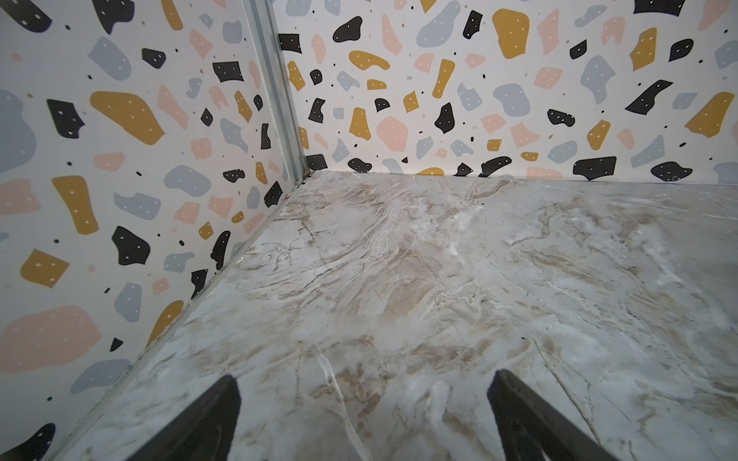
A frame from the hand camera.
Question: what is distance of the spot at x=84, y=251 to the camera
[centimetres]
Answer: 23.3 centimetres

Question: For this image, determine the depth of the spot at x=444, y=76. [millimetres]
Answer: 399 millimetres

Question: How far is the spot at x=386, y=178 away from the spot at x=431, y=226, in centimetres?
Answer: 15.2 centimetres

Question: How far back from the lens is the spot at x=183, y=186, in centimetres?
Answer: 31.7 centimetres

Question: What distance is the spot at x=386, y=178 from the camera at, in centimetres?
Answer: 45.5 centimetres

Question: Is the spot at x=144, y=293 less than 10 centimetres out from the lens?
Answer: nope

